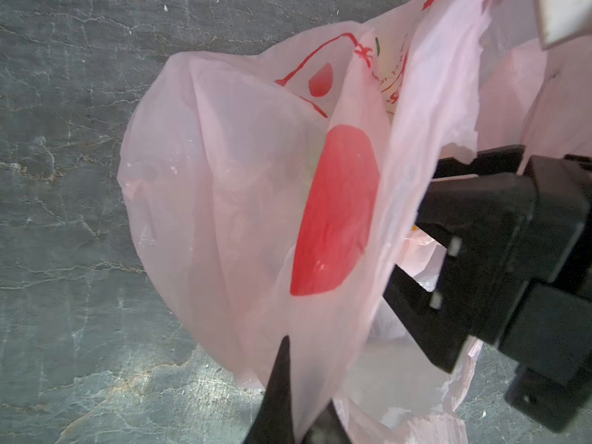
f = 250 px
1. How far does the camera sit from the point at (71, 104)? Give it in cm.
16.2 cm
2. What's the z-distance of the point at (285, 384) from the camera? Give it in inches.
2.9 in
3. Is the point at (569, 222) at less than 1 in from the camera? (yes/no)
no
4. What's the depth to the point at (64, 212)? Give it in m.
0.157 m
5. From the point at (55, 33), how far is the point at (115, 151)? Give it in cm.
8.3 cm
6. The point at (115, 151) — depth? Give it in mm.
167 mm
